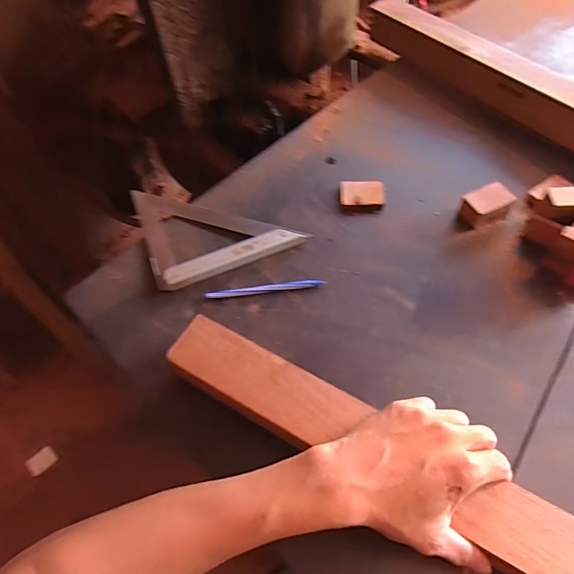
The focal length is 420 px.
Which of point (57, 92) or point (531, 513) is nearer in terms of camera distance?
point (531, 513)

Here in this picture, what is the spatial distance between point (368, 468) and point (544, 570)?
0.471ft

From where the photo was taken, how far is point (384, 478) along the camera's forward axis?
11.61 inches

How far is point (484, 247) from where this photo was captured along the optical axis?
0.520m

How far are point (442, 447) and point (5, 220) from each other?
4.534 ft

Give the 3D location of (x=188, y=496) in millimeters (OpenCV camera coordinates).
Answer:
(-73, 155, 312)

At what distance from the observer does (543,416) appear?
0.409 metres

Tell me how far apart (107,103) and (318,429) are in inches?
37.67

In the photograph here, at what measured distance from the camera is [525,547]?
0.307m

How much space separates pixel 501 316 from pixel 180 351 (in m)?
0.346

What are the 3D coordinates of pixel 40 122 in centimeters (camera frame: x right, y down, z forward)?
(-70.6, -47.1, 120.5)

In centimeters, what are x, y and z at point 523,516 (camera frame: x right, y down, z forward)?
(17.9, 17.4, 31.8)

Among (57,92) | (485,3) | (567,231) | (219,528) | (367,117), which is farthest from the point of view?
(57,92)

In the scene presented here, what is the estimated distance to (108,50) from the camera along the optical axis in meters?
0.980

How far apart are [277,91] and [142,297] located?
48.9 centimetres

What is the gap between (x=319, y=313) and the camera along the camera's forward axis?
48.0cm

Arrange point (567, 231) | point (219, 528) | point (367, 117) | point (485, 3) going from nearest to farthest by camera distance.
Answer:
1. point (219, 528)
2. point (567, 231)
3. point (367, 117)
4. point (485, 3)

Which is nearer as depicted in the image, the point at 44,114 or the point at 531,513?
the point at 531,513

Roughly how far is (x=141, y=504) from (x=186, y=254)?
0.303 meters

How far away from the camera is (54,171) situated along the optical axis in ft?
4.240

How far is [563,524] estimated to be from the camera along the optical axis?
0.314 meters

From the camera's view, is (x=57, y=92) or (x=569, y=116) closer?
(x=569, y=116)

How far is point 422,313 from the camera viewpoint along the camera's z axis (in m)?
0.471
